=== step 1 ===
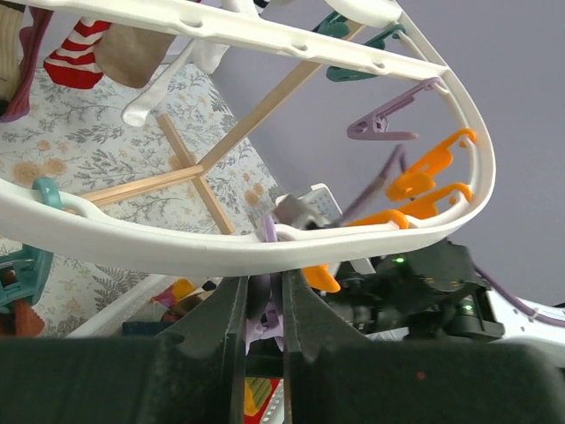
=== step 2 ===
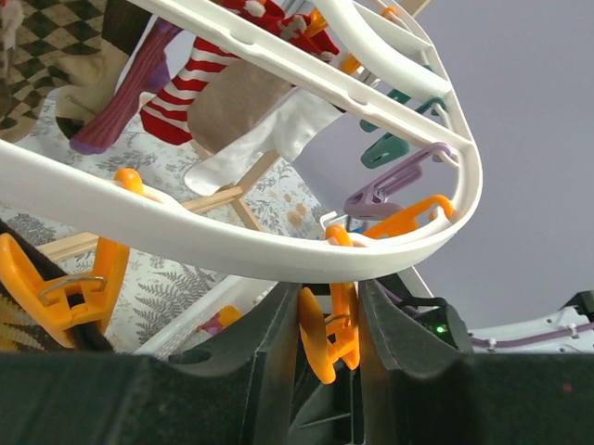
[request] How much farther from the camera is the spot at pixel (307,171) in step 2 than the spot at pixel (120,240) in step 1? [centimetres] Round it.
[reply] 88 centimetres.
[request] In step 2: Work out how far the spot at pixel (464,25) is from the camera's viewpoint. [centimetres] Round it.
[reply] 70 centimetres.
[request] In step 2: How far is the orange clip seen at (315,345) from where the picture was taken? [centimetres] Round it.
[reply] 13 centimetres.
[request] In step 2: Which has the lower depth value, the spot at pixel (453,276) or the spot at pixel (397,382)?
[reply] The spot at pixel (397,382).
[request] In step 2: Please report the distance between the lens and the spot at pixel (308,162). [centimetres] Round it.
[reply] 100 centimetres.
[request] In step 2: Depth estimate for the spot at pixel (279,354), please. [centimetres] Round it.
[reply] 9 centimetres.
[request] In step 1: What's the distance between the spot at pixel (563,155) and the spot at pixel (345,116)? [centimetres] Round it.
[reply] 41 centimetres.
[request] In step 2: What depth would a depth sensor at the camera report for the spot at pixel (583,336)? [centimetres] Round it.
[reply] 42 centimetres.
